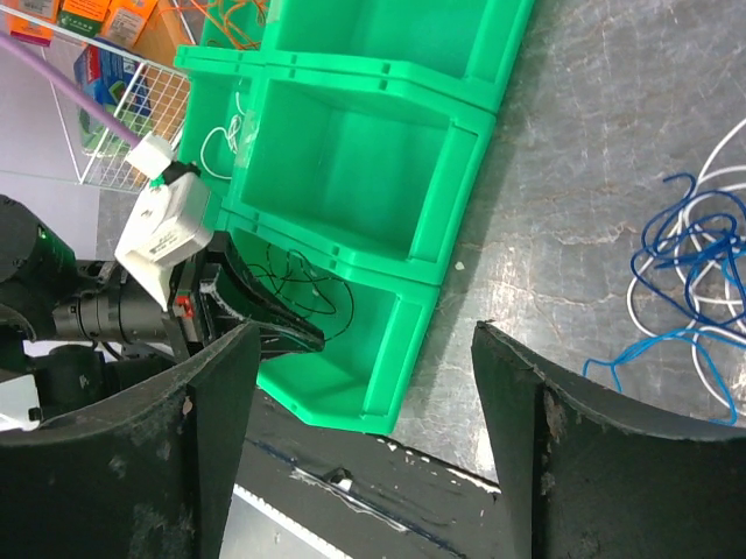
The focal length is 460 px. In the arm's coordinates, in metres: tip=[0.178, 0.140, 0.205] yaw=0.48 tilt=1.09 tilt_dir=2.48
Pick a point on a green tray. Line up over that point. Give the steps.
Green tray: at (347, 387)
Spot straight below the gripper: (547, 318)
Error right in the image ≈ -0.157 m
Error up in the image ≈ -0.058 m
Image right, in the arm's axes = (cos(yaw), sin(yaw)) = (cos(0.48), sin(0.48)) = (0.887, 0.462)
Image up, in the arm's axes = (-sin(yaw), cos(yaw)) = (-0.462, 0.887)
Move = error right × image right + error up × image up = -0.157 × (0.887, 0.462) + (-0.058) × (-0.462, 0.887) = (-0.112, -0.124) m
New position = tip + move = (0.178, 0.140) + (-0.112, -0.124) = (0.066, 0.016) m
Distance to move = √((-0.112)² + (-0.124)²) = 0.167 m
Already lined up (within 0.02 m)? 0.167 ≥ 0.02, so no
